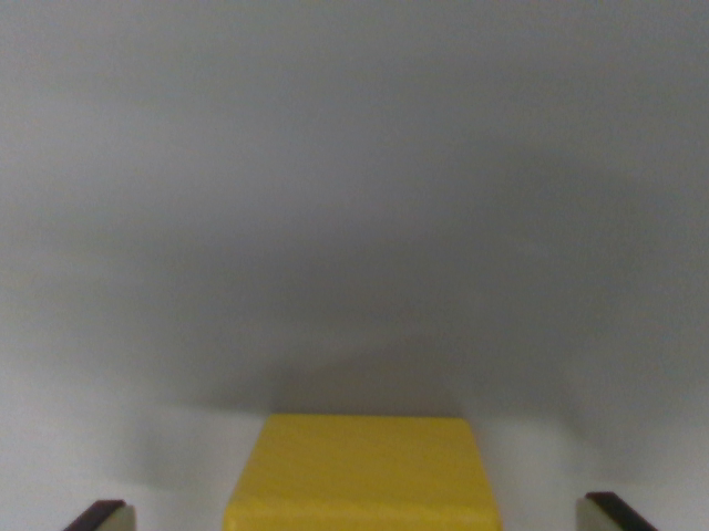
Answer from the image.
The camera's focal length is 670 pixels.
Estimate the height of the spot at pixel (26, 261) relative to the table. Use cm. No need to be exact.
Approx. 0 centimetres
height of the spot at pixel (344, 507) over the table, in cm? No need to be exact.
Approx. 4 centimetres
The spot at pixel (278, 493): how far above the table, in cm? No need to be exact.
Approx. 4 centimetres
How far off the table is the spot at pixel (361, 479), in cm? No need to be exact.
Approx. 3 centimetres
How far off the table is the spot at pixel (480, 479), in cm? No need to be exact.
Approx. 3 centimetres
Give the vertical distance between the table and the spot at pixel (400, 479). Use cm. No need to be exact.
Approx. 3 centimetres
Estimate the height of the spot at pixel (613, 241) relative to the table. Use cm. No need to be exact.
Approx. 0 centimetres
